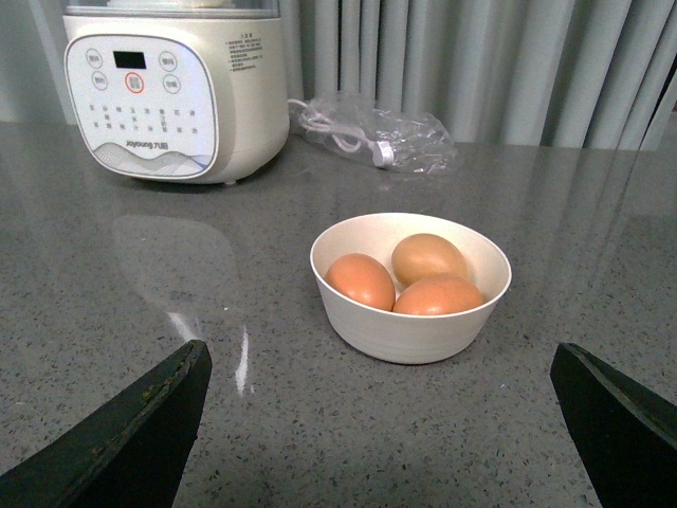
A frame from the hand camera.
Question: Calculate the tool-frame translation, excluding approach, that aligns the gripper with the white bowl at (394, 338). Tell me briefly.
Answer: Shift 2.0 cm right and 7.6 cm down.

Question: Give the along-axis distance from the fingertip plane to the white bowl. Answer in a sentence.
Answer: In the pointing direction, the distance still to close between the jaws and the white bowl is 9.4 cm.

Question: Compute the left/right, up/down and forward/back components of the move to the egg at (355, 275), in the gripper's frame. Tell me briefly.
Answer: Go 0.1 cm right, 6.1 cm down and 13.2 cm forward.

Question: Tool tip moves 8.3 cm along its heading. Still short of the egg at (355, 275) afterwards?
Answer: yes

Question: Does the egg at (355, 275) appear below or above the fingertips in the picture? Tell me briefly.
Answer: The egg at (355, 275) appears above the fingertips in the picture.

